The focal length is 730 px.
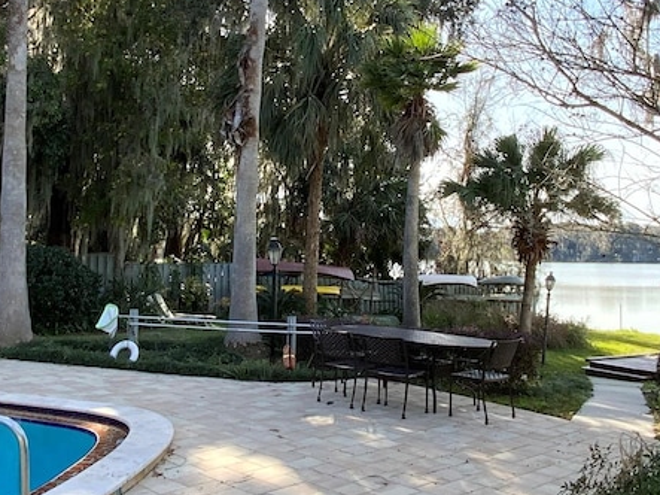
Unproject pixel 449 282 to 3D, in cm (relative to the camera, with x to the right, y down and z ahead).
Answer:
(338, 99, 2082)

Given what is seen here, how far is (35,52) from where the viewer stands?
53.4 feet

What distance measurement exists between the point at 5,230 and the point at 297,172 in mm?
5703

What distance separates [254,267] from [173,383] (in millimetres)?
2998

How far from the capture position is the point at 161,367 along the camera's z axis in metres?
9.98

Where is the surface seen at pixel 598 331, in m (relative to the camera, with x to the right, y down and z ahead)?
(8.00, 2.50, 21.93)

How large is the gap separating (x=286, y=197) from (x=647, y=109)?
20.6 metres

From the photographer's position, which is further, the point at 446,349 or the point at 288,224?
the point at 288,224

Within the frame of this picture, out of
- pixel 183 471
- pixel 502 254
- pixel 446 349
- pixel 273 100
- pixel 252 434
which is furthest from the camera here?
pixel 502 254

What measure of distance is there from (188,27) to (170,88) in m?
1.65

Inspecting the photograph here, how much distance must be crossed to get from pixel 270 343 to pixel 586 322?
1106 centimetres

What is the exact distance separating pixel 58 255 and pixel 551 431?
35.6ft

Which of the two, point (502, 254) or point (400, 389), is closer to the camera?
point (400, 389)

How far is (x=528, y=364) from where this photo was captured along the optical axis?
883 centimetres

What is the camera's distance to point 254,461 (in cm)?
562

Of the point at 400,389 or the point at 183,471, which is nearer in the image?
the point at 183,471

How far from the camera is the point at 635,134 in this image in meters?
2.88

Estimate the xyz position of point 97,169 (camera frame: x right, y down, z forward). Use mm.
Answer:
(-5044, -1700, 15795)

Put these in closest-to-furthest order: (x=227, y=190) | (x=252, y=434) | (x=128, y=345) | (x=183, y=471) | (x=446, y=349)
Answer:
1. (x=183, y=471)
2. (x=252, y=434)
3. (x=446, y=349)
4. (x=128, y=345)
5. (x=227, y=190)

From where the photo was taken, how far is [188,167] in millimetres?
18364

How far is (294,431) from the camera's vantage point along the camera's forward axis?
660 cm

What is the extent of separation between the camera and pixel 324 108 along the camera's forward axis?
14.4 metres

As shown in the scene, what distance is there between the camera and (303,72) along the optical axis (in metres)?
14.0
